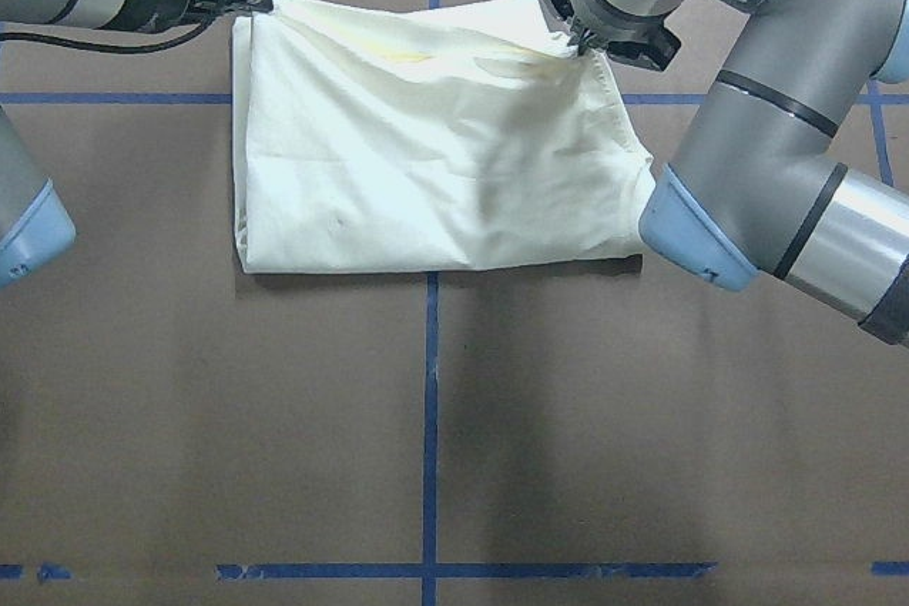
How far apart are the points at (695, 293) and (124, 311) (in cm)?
47.7
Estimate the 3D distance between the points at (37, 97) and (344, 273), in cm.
32.7
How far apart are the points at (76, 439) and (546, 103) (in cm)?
47.6
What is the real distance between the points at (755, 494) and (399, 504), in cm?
28.0
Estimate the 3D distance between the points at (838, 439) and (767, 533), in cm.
9.6
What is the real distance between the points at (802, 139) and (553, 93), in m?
0.336
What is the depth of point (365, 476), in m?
0.783
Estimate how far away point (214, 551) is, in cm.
76.0
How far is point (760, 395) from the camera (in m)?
0.807
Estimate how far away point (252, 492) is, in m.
0.776
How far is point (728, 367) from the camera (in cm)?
81.8
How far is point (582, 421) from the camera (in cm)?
79.6
